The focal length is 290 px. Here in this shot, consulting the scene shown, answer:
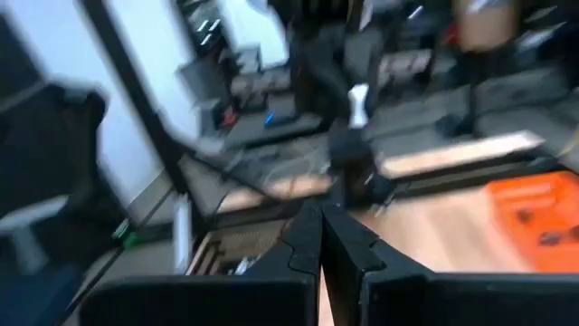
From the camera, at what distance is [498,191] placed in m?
0.474

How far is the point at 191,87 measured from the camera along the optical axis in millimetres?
2698

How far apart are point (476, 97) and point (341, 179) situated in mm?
2297

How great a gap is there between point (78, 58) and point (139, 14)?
0.864 meters

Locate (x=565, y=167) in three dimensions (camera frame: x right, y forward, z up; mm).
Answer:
(484, 518, -9)

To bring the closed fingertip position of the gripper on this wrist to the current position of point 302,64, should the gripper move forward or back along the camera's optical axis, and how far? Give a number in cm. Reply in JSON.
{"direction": "forward", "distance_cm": 12.1}

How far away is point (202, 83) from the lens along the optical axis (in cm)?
269.2

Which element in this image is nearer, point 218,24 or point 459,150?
point 459,150

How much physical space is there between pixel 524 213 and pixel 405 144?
226.2 centimetres

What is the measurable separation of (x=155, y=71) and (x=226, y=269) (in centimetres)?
300.0

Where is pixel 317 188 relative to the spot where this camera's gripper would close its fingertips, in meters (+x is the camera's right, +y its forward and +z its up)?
(0.045, 0.600, -0.044)

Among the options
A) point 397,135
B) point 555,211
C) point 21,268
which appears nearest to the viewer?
point 555,211

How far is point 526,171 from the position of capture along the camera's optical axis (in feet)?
1.788

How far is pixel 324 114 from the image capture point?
0.231 m

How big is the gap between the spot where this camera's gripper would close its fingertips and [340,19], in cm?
20.4

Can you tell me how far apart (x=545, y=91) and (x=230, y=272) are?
11.163 ft

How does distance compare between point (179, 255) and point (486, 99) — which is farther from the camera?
point (486, 99)

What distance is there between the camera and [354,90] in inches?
8.04

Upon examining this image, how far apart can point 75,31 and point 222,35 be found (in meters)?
1.450

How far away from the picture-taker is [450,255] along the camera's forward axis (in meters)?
0.445

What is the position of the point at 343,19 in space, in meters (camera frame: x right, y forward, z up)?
(0.042, 0.252, 0.124)

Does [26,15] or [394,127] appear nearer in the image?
[26,15]

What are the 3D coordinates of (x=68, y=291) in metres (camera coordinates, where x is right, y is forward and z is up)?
(-0.903, 1.152, -0.511)

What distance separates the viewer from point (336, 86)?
8.19 inches

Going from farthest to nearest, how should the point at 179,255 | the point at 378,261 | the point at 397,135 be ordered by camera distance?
1. the point at 397,135
2. the point at 179,255
3. the point at 378,261

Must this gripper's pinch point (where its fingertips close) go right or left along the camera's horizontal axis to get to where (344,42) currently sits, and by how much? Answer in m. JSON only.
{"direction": "right", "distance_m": 0.030}

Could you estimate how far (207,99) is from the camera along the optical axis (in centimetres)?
269.8
